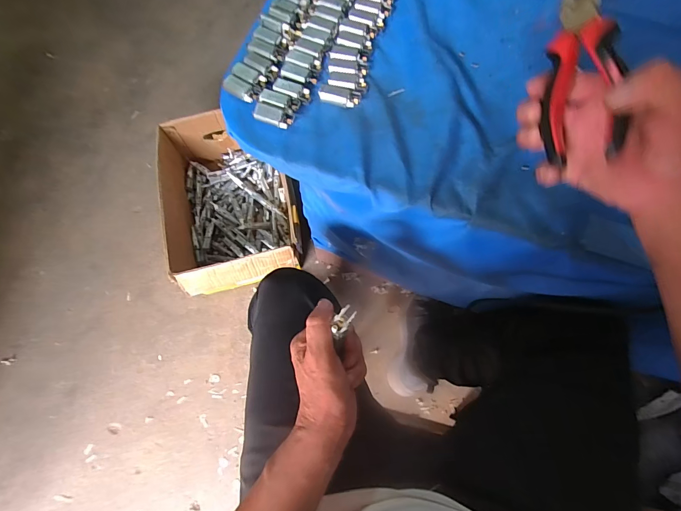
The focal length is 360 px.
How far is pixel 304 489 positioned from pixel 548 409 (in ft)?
1.138

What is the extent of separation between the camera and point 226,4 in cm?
121.3

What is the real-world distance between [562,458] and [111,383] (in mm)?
993

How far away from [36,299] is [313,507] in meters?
1.067

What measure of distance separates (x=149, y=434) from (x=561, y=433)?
0.897 m

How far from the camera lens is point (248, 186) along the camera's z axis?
1.057 metres

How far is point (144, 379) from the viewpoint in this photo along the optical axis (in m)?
0.932

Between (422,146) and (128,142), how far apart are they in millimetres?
1074

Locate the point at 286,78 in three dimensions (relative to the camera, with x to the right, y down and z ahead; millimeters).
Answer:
(-63, -210, 421)

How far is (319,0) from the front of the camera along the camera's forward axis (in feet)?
1.509

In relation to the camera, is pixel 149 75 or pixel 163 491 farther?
pixel 149 75

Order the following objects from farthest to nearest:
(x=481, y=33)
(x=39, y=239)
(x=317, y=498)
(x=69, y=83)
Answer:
1. (x=69, y=83)
2. (x=39, y=239)
3. (x=481, y=33)
4. (x=317, y=498)

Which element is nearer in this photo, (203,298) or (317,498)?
(317,498)

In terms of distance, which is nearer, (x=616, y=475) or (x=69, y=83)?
(x=616, y=475)

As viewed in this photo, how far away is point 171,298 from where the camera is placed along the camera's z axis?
0.998 m

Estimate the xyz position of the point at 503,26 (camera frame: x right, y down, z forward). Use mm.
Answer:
(209, -293, 456)

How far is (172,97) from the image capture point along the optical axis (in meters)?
1.184

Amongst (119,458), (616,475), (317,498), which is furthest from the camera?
(119,458)

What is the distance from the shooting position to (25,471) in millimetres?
845

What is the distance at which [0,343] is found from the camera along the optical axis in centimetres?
94.1

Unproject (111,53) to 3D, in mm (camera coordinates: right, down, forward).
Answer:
(-800, -707, 1245)

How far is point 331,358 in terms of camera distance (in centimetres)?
30.5

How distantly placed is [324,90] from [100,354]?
933 mm
